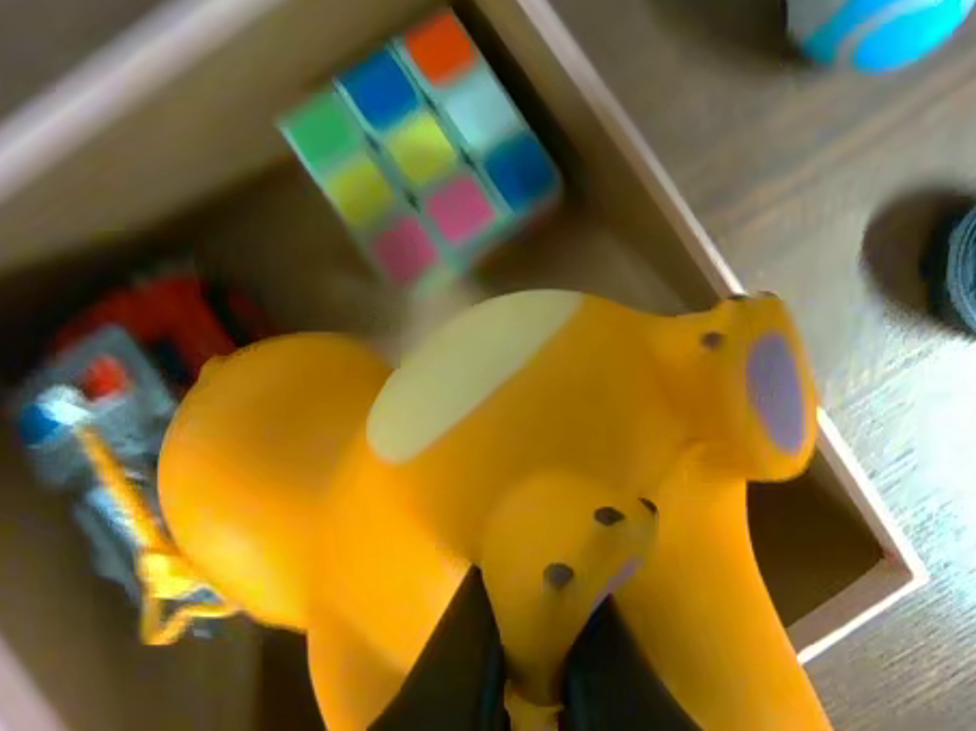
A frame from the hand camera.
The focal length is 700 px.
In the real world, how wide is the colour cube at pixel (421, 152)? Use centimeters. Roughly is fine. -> 5cm wide.
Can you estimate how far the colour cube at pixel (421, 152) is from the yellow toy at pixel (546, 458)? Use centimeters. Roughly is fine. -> Around 12cm.
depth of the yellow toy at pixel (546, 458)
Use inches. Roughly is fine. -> The camera is 3in from the yellow toy at pixel (546, 458).
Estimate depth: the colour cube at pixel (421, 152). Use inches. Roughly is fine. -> It's 7in away.
